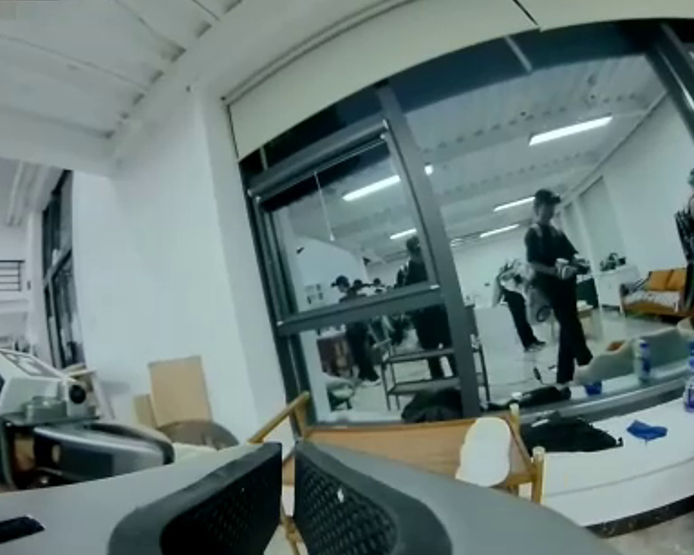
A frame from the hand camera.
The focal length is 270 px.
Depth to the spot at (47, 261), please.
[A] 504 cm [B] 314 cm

B

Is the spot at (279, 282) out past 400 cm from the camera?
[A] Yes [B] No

B

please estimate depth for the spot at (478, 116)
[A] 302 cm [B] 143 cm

B

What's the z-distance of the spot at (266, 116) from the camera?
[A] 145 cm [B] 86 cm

A

